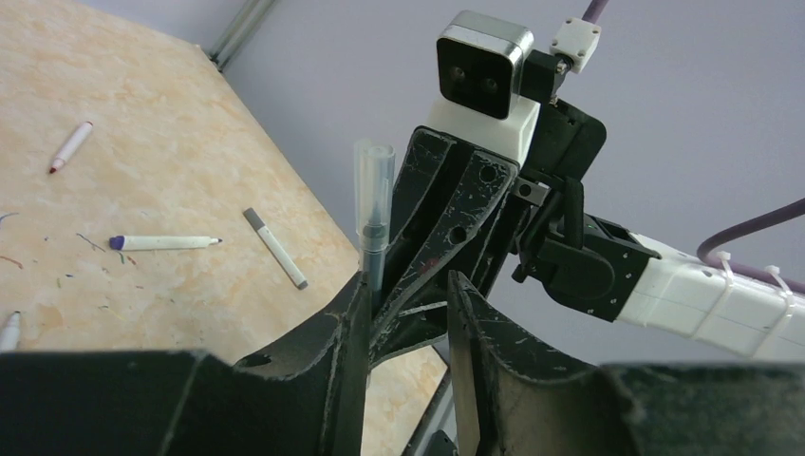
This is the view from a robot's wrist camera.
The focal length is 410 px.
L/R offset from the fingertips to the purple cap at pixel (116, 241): 25.1 centimetres to the left
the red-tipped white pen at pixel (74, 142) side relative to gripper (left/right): left
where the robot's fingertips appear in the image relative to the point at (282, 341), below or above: above
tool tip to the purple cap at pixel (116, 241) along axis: 13.3 centimetres
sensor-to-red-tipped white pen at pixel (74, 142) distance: 38.0 centimetres
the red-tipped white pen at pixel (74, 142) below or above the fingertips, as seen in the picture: above
